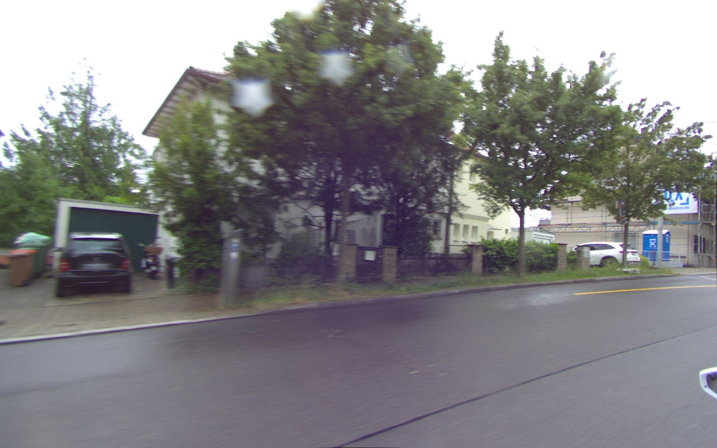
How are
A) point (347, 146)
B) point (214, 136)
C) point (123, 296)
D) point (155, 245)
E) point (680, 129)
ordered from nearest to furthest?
point (347, 146)
point (123, 296)
point (214, 136)
point (155, 245)
point (680, 129)

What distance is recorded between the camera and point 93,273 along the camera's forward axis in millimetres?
9403

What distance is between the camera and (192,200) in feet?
32.7

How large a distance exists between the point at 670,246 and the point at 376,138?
28.7 m

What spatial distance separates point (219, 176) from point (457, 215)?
1161 centimetres

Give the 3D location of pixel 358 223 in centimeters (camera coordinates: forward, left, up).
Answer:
(1573, 13, 13)

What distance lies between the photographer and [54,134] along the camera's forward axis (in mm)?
25644

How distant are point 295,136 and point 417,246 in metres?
8.01

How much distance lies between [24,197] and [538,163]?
73.2 ft

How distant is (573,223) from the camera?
31234 millimetres

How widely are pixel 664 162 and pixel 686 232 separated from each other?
1633 centimetres

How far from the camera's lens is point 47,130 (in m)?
26.2

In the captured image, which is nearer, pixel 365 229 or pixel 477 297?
pixel 477 297

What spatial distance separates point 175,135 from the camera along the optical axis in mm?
8839

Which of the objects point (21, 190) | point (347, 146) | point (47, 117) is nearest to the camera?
point (347, 146)

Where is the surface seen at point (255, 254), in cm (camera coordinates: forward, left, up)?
(1105, 319, -81)

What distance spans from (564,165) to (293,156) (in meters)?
9.37

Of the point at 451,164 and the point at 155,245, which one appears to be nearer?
the point at 451,164

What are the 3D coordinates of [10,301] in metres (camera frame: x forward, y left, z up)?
(8.43, 8.03, -1.64)

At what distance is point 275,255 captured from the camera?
11610mm

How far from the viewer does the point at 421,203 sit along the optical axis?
1348cm

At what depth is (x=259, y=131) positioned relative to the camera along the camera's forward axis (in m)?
7.15
